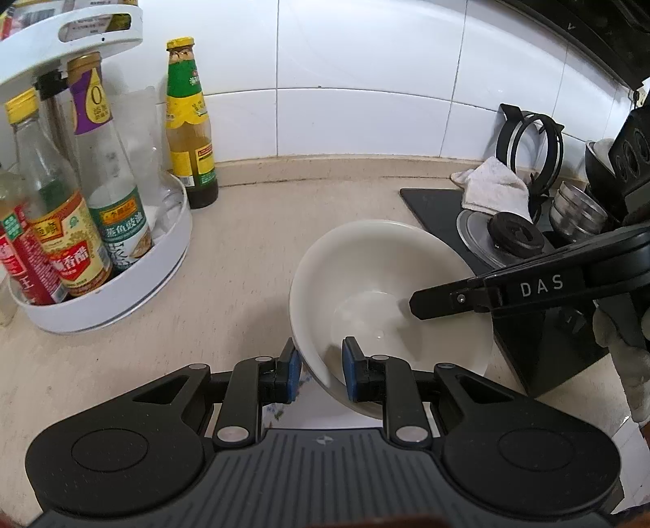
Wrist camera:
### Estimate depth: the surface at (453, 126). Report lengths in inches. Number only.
20

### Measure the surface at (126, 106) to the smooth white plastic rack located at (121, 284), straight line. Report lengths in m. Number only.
0.20

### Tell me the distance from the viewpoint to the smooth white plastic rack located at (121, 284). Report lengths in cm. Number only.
26

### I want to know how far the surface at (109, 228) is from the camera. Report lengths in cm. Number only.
25

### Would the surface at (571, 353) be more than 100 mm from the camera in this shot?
Yes.

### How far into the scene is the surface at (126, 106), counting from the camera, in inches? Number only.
10

